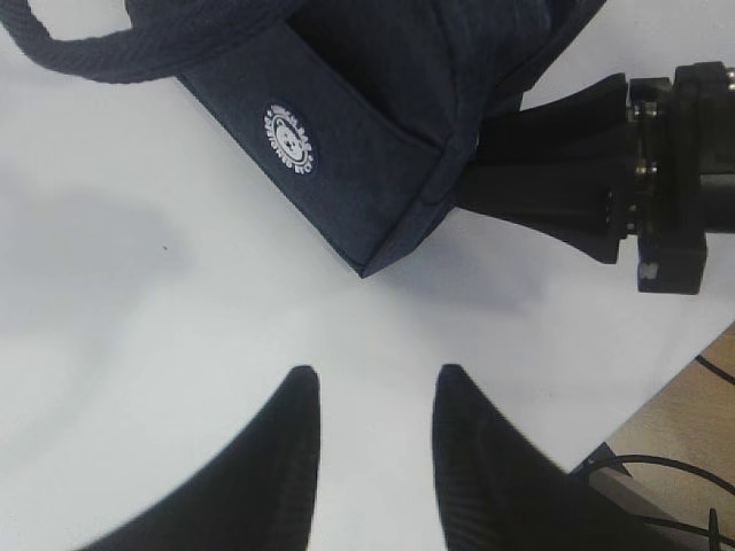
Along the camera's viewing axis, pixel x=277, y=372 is 30.6 centimeters out.
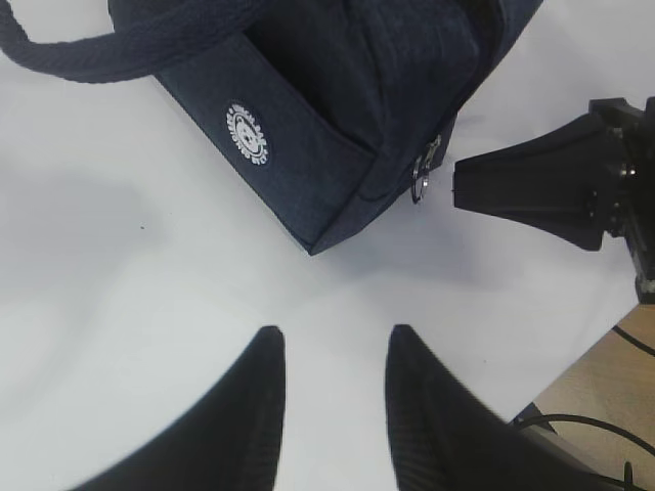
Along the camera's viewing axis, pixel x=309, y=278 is 32.4 centimeters out.
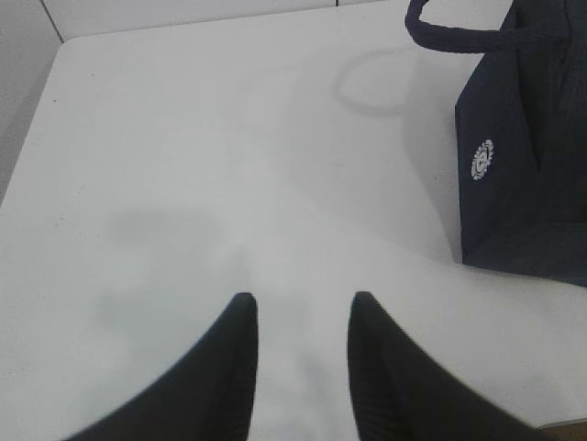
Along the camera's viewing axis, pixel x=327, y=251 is 41.2 centimeters out.
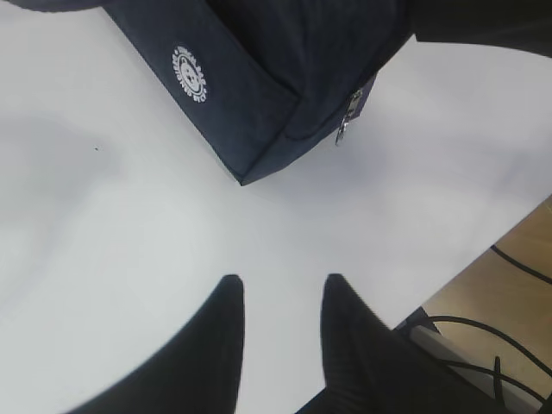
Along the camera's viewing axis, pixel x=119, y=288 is 29.0 centimeters out.
